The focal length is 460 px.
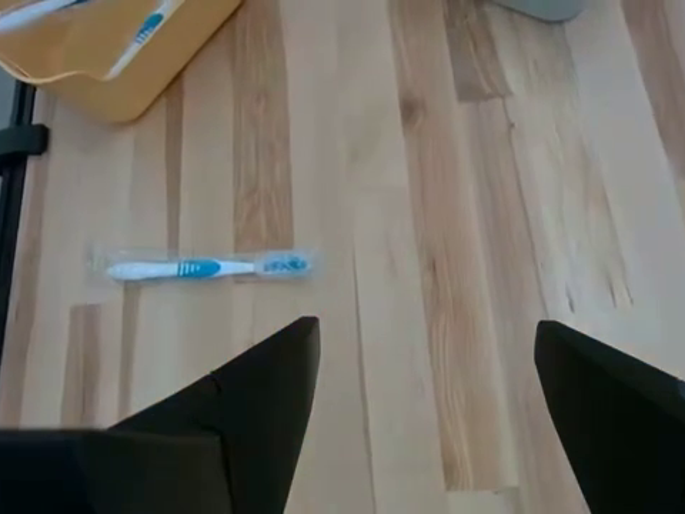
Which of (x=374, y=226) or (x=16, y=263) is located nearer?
(x=374, y=226)

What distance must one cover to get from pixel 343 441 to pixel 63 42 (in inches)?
16.13

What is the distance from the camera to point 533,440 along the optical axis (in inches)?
10.53

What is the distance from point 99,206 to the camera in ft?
1.270

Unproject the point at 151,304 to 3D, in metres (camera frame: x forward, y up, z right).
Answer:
(0.352, -0.035, -0.139)

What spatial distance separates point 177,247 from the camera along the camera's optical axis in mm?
360

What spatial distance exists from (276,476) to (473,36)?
1.188 ft

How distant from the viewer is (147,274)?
0.354 m

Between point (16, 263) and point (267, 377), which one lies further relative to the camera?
point (16, 263)

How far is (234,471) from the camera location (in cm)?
6.3

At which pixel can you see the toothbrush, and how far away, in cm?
[199, 267], 34.3 cm

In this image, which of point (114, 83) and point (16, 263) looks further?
point (16, 263)

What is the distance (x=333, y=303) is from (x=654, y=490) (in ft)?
0.864

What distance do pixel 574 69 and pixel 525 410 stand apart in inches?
9.69

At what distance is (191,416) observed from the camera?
63mm

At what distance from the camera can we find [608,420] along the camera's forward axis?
0.072m

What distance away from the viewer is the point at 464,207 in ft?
1.037

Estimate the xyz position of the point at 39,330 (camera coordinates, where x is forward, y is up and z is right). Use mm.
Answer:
(368, -56, -228)
